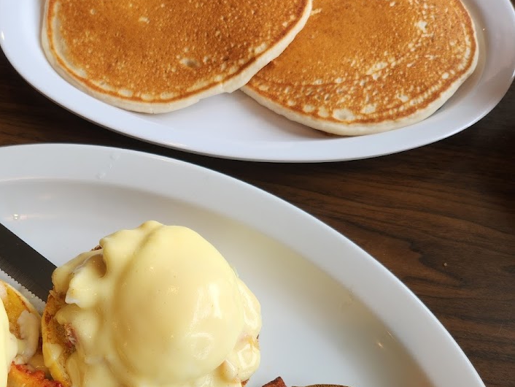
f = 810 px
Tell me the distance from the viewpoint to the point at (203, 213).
36.7 centimeters

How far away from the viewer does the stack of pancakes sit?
41.0 centimeters

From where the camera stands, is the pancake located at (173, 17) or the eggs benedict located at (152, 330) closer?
the eggs benedict

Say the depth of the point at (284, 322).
36.2 centimeters

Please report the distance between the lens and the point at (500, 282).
37.3 centimeters

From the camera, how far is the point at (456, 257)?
37.9 centimeters

